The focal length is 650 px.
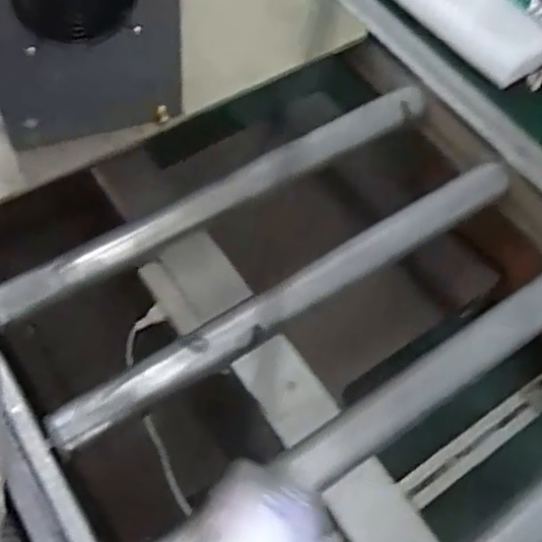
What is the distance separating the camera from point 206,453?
1.09m

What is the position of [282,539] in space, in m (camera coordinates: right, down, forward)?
(0.007, 0.181, 0.447)

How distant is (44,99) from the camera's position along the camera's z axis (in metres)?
0.69

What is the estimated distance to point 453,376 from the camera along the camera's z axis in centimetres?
67.3

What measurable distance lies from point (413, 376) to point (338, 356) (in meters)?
0.77

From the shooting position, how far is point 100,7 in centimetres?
59.6

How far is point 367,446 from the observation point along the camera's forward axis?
62.9 cm

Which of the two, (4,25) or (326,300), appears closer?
(4,25)

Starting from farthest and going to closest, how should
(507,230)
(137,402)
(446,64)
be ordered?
(507,230), (446,64), (137,402)

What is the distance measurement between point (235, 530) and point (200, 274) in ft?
1.74

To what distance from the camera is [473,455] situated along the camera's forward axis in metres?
0.89

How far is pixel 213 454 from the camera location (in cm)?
109.1

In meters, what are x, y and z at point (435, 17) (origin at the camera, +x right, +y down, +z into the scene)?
(0.217, -0.334, 0.857)

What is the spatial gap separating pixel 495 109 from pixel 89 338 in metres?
0.63

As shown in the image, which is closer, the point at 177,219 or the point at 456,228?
the point at 177,219

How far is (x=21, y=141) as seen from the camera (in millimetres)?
715

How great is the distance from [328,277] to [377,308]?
0.73 m

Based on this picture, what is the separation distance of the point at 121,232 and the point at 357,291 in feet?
2.79

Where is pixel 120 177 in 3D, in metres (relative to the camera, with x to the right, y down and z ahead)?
(-0.243, -0.151, 1.029)

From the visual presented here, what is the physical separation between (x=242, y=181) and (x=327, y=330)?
75.9 centimetres

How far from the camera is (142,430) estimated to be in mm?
940

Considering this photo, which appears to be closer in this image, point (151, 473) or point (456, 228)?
point (151, 473)

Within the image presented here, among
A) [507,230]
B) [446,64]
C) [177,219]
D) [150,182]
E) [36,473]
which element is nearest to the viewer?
[36,473]
